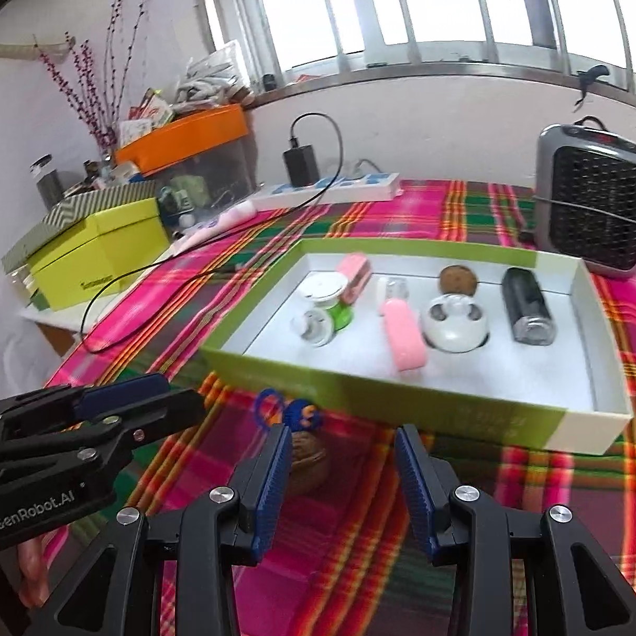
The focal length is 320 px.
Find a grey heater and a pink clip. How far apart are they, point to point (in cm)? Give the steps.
Grey heater: pixel (594, 199), depth ≈ 18.0 cm
Pink clip: pixel (403, 335), depth ≈ 18.1 cm
Offset across the image ≈ 20.7 cm
Depth offset = 18.1 - 18.0 = 0.1 cm
Straight-line distance = √(offset across the image² + depth offset²) = √(20.7² + 0.1²) = 20.7 cm
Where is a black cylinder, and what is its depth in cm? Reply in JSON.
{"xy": [526, 304], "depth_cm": 18.2}
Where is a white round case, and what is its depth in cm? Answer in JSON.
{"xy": [455, 325], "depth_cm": 18.8}
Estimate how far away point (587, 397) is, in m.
0.146
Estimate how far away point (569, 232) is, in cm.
21.1
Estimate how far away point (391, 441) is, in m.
0.159
